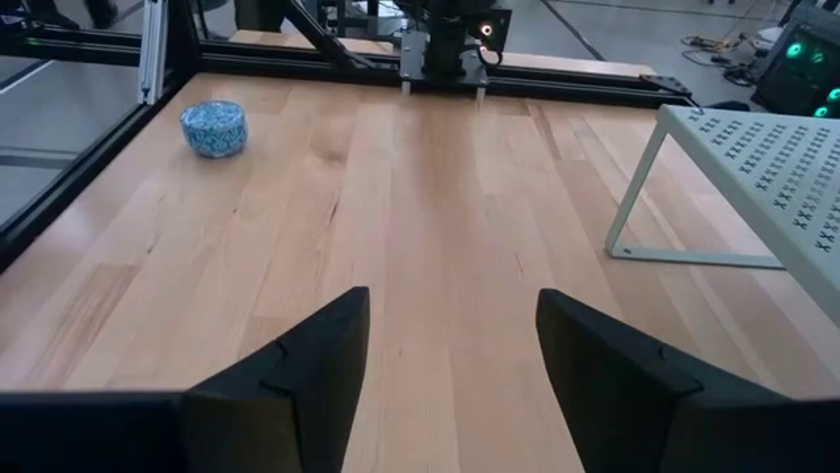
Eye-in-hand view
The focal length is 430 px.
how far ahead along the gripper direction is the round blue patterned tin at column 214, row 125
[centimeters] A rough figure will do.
33
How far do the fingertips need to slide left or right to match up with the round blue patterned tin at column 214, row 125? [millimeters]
213 to the left
